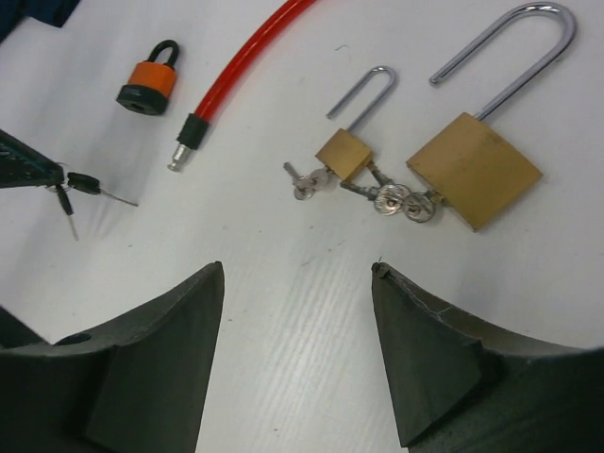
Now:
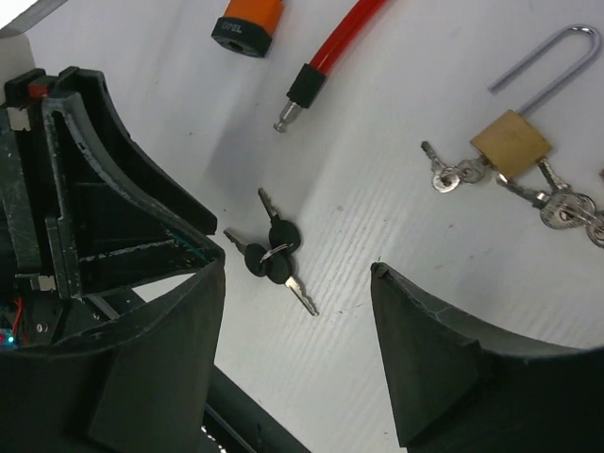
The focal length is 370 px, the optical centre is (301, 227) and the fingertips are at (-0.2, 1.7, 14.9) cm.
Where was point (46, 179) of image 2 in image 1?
out of view
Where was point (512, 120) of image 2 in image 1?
[342, 135]
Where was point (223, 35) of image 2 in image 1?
[126, 98]
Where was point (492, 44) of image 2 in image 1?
[326, 85]
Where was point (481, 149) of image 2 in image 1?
[323, 160]
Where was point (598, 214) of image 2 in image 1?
[411, 196]
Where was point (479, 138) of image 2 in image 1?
[321, 152]
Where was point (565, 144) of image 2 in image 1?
[384, 150]
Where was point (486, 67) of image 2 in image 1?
[324, 101]
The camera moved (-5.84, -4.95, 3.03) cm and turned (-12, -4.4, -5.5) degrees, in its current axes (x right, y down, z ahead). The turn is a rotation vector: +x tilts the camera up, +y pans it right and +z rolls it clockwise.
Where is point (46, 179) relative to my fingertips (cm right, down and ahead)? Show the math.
Same point in image 1: out of view, so can't triangulate
Depth: about 16.5 cm
Right of the camera = (x - centre x) * depth / focal length = (46 - 301) * 16.5 / 370 = -11.4 cm
Down from the camera = (y - centre y) * depth / focal length = (179 - 227) * 16.5 / 370 = -2.1 cm
From the fingertips = (right, down, depth) - fingertips = (-11.4, -2.1, 16.5) - (-0.2, 1.7, 14.9) = (-11.2, -3.8, 1.6) cm
Between the fingers? no
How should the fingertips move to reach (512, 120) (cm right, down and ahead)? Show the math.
Same point in image 1: (342, 135)
Lens distortion: small
Without the rotation = (342, 135) rotated by (12, 4.4, 5.5) degrees = (389, 51)
Shift in x = 389 - 512 = -123 px
Pixels from centre = 389 - 301 = 88 px
Depth = (focal length * move right - pixels from centre * move ahead) / shift = (370 * (-5.84) - 88 * 3.03) / (-123) = (-2160.8 - 266.64) / (-123) = -2427.44 / (-123) = 19.7 cm
Right of the camera = (x - centre x) * depth / focal length = (512 - 301) * 19.7 / 370 = 11.2 cm
Down from the camera = (y - centre y) * depth / focal length = (120 - 227) * 19.7 / 370 = -5.7 cm
From the fingertips = (right, down, depth) - fingertips = (11.2, -5.7, 19.7) - (-0.2, 1.7, 14.9) = (11.4, -7.4, 4.8) cm
Between the fingers? no
